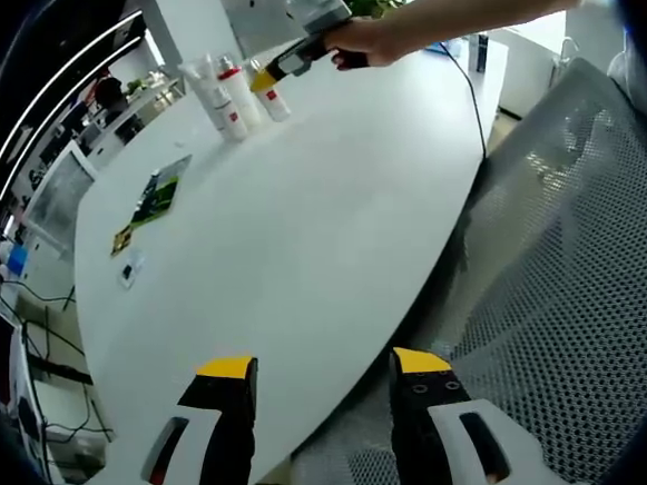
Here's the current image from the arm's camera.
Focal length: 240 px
What depth does the camera see the surface at (x=207, y=294) at (metres)? A rough figure will do. Just the number. 0.23
As seen in the photo, which lies farther from the camera: the surface at (x=203, y=347) or the surface at (x=438, y=373)? surface at (x=203, y=347)
Out of the surface at (x=343, y=349) and the surface at (x=315, y=170), which one is the farther away? surface at (x=315, y=170)
